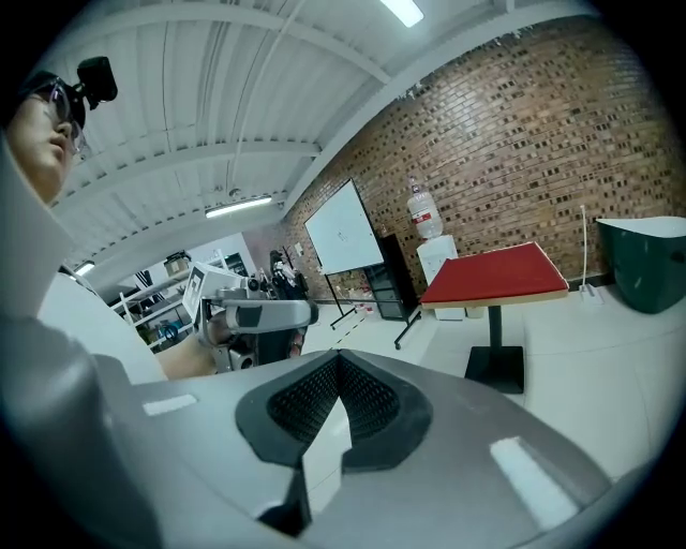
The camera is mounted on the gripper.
- Pixel [375, 254] — depth?
- 161cm or so.
- For the log: distance between pixel [277, 164] and pixel [449, 291]?
- Close to 310cm.
- How far back from the lens is pixel [277, 164]?
- Roughly 244cm from the viewpoint.
- Could you work out the distance between pixel [375, 254] and pixel [444, 147]?
- It's about 131cm.
- how far between pixel [434, 243] and pixel [273, 166]
- approx 281cm
